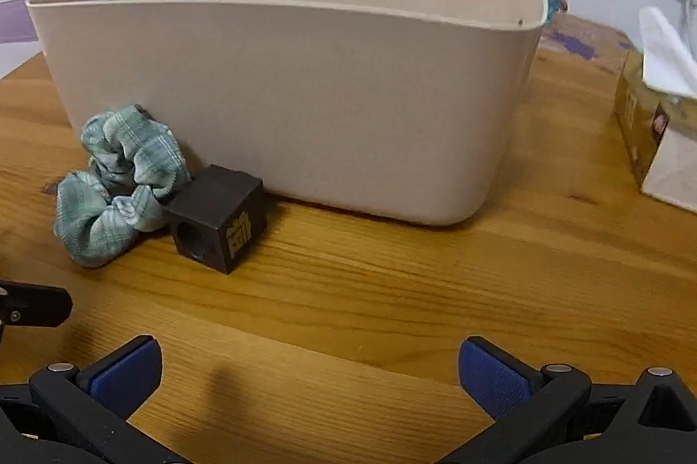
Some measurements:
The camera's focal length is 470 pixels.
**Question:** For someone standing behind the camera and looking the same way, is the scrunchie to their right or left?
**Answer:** Left.

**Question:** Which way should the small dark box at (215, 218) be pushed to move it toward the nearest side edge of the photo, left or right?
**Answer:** Left.

